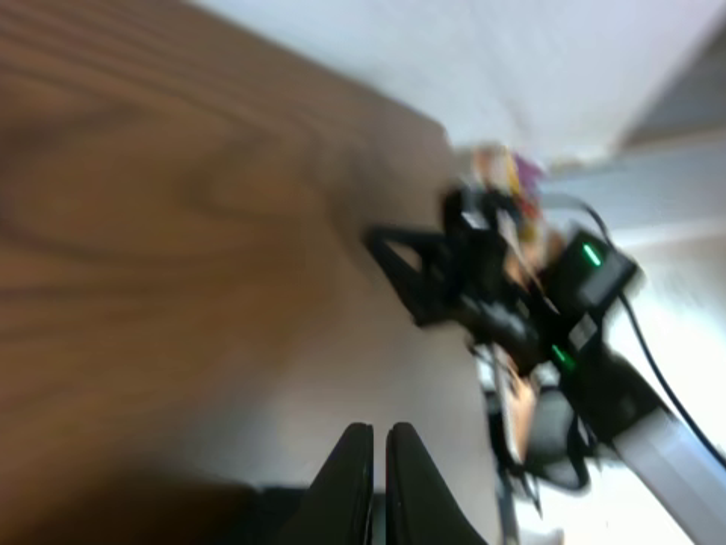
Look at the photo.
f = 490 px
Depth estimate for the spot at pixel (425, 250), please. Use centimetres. 40.7
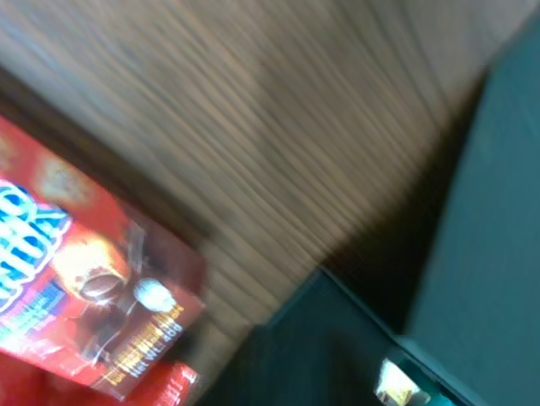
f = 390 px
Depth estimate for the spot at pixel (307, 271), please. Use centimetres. 23.8
